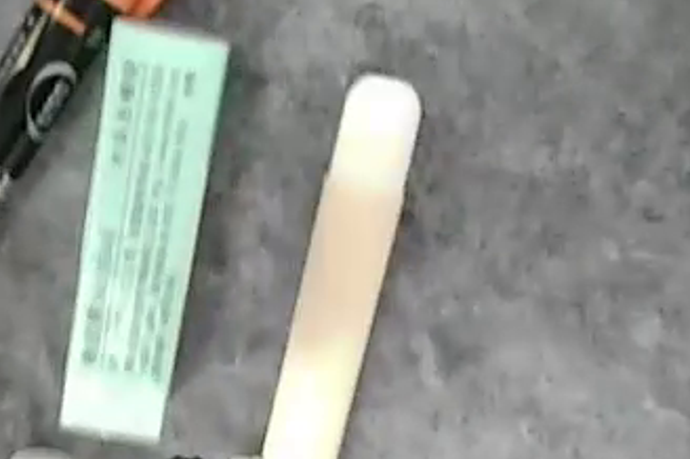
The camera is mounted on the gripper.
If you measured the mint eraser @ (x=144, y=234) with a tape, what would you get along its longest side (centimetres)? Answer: 6.1
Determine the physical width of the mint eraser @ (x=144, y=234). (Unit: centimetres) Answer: 1.6
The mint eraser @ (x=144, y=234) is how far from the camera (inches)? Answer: 5.5
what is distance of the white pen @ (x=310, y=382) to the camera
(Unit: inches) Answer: 5.8
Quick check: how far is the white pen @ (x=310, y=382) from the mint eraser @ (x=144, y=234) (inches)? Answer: 1.4
